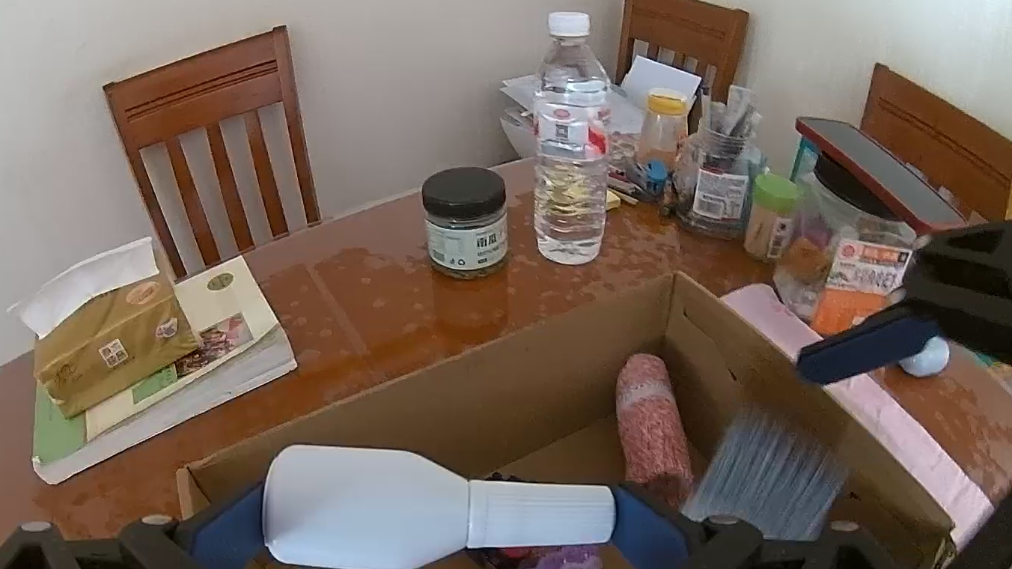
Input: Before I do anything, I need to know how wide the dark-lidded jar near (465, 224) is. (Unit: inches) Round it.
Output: 3 inches.
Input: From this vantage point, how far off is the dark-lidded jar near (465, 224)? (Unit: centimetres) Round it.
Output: 45 centimetres.
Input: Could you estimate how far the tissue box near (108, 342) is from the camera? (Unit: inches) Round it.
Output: 14 inches.
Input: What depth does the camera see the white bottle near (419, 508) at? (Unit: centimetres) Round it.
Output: 13 centimetres.
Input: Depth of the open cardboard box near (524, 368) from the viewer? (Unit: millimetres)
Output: 289 millimetres.
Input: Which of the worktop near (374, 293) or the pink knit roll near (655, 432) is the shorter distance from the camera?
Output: The pink knit roll.
